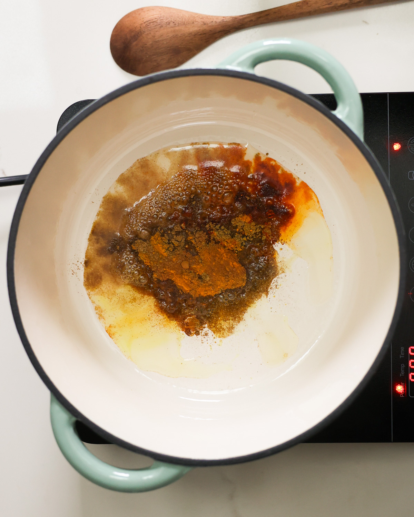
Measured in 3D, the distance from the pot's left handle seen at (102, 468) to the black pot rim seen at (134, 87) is 24.1 centimeters.
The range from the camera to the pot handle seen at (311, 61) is 29.1 centimeters.
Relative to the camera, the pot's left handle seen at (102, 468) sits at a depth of 29.5 centimeters.
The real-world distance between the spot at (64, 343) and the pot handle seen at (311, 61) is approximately 27.0 centimeters.
